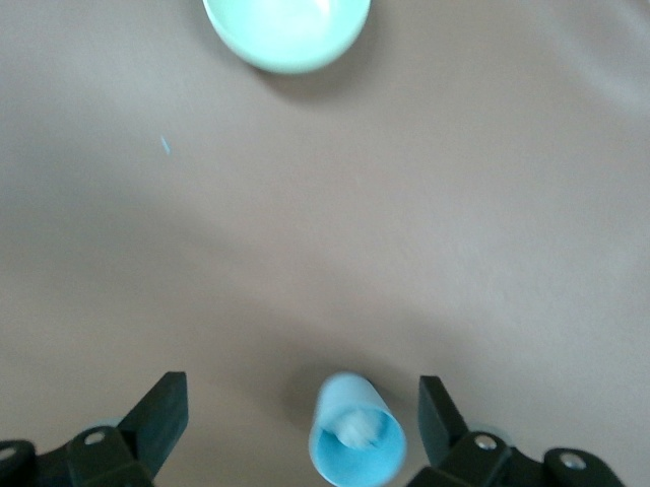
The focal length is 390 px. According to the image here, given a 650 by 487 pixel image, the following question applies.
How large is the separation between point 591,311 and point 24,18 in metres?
0.603

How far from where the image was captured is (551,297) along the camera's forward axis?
0.391 m

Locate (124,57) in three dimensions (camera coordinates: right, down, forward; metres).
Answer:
(-0.187, -0.175, 0.357)

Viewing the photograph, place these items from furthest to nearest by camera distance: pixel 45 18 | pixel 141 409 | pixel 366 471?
pixel 45 18 > pixel 366 471 > pixel 141 409

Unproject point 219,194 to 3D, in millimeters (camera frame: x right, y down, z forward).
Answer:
(-102, -51, 372)

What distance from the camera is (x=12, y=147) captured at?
1.183ft

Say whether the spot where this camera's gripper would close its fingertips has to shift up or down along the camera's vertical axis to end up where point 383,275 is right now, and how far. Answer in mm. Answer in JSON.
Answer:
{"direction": "up", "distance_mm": 35}

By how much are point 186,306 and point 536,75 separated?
40.2 cm

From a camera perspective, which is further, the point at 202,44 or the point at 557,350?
the point at 557,350

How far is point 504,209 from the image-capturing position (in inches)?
15.03

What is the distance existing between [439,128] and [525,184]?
0.101 meters

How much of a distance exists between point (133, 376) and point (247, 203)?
0.674 ft

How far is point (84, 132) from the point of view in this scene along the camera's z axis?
0.362 metres

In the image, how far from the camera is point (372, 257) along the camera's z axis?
15.10 inches

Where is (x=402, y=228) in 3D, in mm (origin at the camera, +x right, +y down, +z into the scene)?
(72, -19, 382)

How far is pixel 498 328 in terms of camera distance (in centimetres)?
39.3

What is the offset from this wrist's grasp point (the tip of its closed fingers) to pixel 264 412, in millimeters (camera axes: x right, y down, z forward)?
(-54, 104, 230)

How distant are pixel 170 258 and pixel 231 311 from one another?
78 millimetres

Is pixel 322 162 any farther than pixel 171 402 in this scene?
Yes

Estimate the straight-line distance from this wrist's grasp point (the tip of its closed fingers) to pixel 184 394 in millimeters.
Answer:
47

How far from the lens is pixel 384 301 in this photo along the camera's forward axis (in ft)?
1.274

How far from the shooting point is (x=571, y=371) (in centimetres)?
40.0

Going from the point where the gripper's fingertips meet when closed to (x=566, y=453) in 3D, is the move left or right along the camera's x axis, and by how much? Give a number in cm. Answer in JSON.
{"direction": "right", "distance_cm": 7.0}

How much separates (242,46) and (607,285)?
0.410 metres

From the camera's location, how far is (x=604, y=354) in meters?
0.399

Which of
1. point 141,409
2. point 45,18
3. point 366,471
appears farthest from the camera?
point 45,18

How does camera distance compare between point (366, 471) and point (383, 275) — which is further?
point (383, 275)
